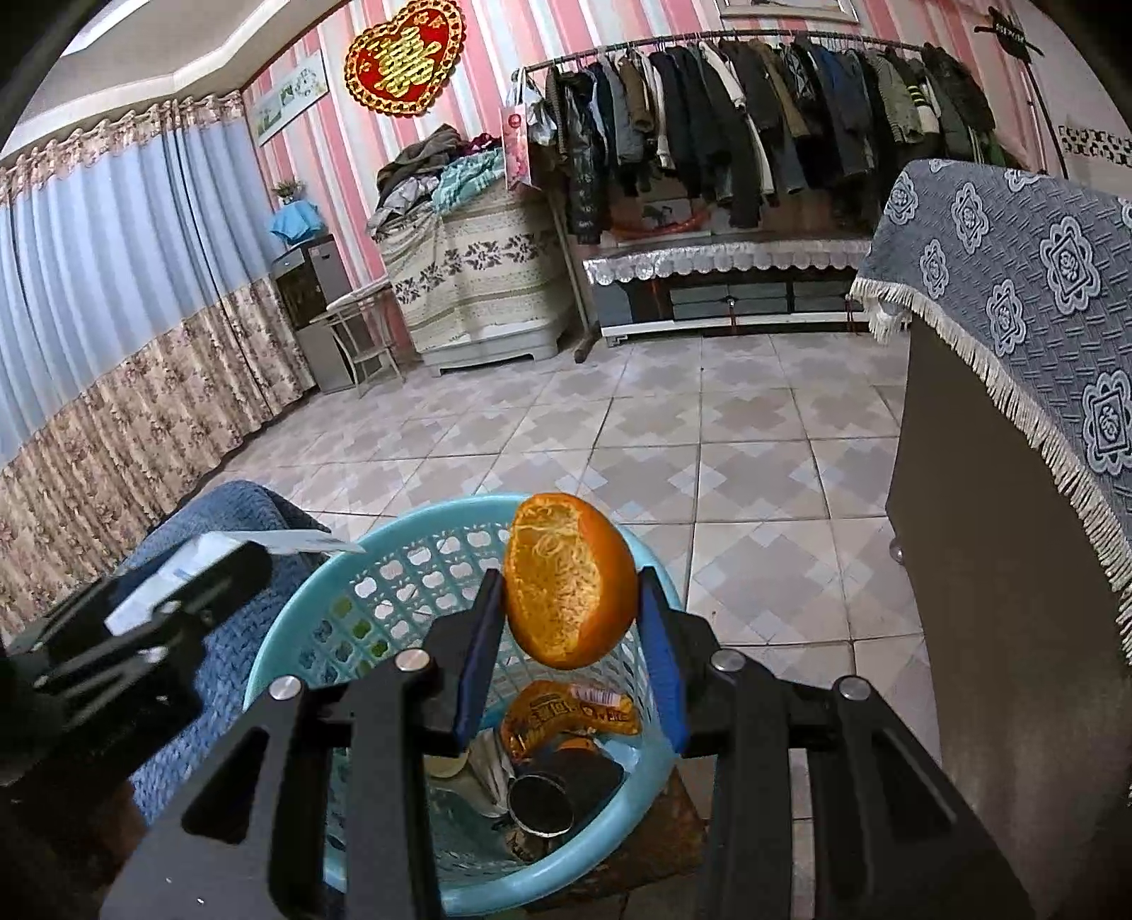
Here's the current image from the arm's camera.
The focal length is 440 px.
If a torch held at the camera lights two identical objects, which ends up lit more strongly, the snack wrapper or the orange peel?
the orange peel
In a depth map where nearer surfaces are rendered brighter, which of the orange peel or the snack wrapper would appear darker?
the snack wrapper
